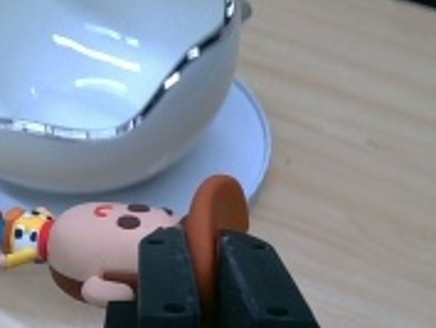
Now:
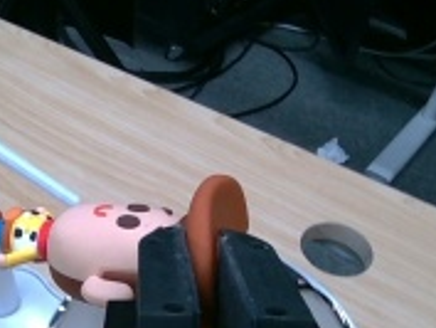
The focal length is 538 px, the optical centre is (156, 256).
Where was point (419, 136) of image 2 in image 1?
hidden
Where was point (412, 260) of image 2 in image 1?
[289, 11]
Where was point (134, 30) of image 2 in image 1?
out of view
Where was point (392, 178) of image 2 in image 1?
hidden
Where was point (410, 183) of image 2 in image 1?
hidden
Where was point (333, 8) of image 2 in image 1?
out of view
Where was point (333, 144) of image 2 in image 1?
hidden
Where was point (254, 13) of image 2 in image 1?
out of view
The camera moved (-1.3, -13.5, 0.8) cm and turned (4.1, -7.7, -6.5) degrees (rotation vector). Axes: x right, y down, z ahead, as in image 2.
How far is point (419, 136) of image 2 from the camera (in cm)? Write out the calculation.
Match in image 1: hidden, so can't triangulate
Estimated depth ~ 143.1 cm
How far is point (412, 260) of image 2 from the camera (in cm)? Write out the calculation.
Match in image 1: (289, 11)
Lens distortion: small
Corrected for the turn = (289, 11) rotated by (-4.1, 7.7, 6.5) degrees = (389, 67)
Disparity in y = 67 - 260 = -193 px
Pixels from centre = 67 - 256 = -189 px
Depth = (focal length * move down - pixels from centre * move ahead) / disparity = (538 * (-13.5) - (-189) * 0.8) / (-193) = (-7263 - (-151.2)) / (-193) = -7111.8 / (-193) = 36.8 cm
